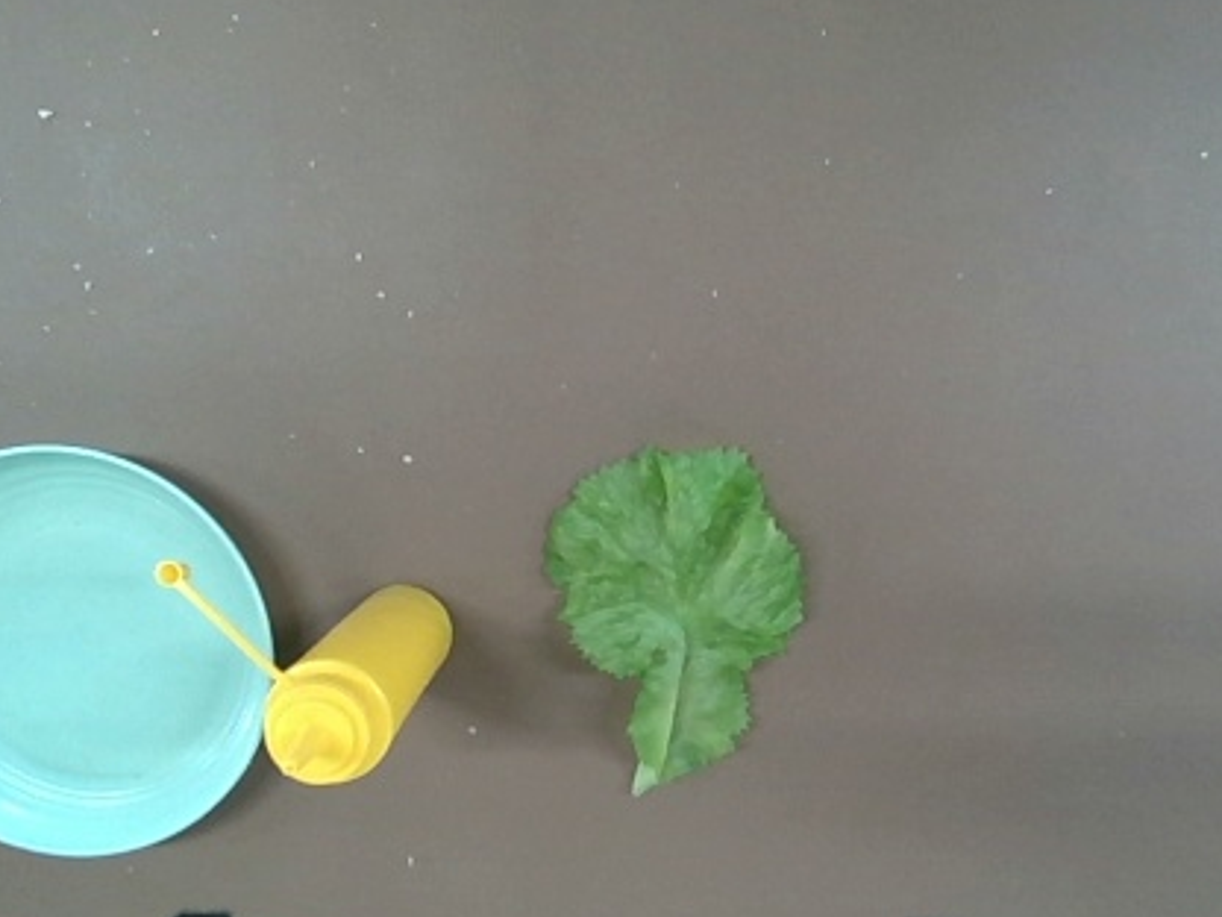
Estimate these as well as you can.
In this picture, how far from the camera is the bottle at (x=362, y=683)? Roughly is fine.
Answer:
41 centimetres
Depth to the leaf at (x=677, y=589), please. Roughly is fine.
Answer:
54 centimetres
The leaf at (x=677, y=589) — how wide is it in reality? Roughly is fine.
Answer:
11 centimetres
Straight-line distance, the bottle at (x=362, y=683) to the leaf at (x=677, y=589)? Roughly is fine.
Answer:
17 centimetres
